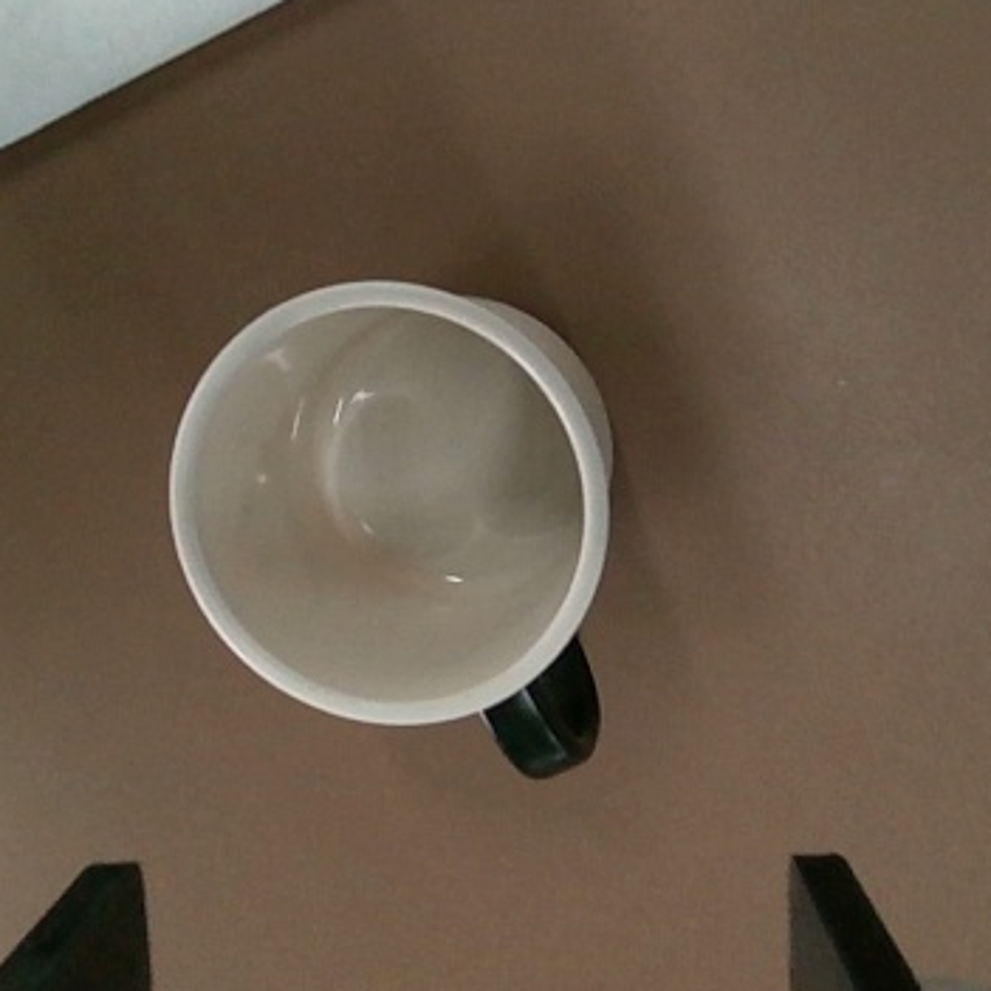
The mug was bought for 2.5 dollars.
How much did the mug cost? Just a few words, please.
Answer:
2.5 dollars
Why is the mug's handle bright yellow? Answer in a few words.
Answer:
It isn't yellow; it's black.
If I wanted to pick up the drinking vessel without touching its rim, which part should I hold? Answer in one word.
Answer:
Handle
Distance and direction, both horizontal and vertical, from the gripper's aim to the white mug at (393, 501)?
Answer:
left: 3.2 cm, then up: 3.4 cm
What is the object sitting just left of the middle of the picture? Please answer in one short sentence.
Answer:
It is a mug seen from above.
